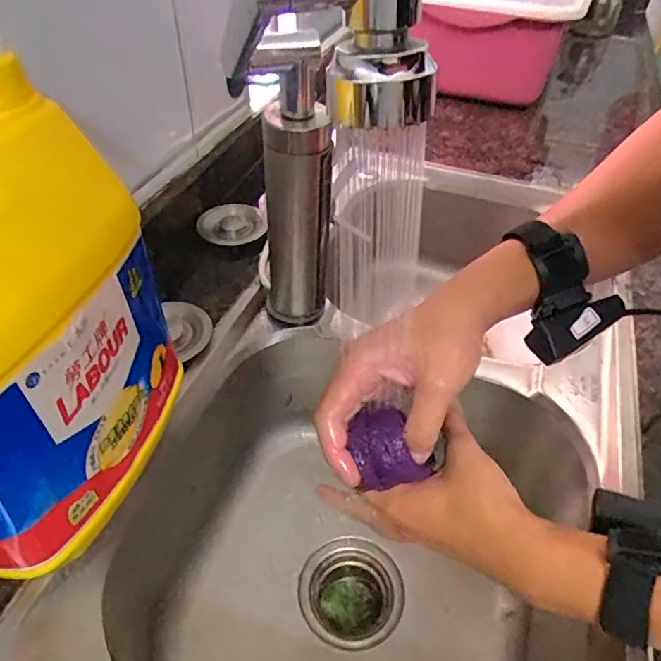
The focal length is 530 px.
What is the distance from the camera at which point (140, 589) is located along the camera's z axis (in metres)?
0.511

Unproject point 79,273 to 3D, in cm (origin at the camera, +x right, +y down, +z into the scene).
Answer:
(-13.2, -3.0, 27.9)

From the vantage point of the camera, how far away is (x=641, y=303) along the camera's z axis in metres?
0.600

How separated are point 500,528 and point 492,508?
0.013m

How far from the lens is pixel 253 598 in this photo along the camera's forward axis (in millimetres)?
542

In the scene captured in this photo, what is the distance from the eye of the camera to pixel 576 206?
382 millimetres

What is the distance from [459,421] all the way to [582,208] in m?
0.178

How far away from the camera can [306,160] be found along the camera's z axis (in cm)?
42.9

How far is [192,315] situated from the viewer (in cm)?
53.4

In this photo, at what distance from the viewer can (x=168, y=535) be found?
0.543 meters

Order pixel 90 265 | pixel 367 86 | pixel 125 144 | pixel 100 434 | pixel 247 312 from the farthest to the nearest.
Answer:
pixel 125 144 → pixel 247 312 → pixel 100 434 → pixel 90 265 → pixel 367 86

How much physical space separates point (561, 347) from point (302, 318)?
0.269m

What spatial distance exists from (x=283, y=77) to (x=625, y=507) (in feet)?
1.267

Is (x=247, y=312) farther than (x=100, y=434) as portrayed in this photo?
Yes

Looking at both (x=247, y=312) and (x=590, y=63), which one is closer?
(x=247, y=312)

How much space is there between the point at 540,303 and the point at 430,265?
52.7cm

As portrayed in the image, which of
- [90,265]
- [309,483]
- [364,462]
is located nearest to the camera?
[90,265]

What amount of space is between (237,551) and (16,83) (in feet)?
1.564

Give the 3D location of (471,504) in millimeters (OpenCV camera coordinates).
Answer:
(96, 118, 359)

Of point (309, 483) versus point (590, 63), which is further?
point (590, 63)

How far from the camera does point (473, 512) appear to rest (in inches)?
14.00

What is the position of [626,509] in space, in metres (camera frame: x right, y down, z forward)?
(0.199, 0.120, 0.356)

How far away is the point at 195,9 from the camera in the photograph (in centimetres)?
68.0
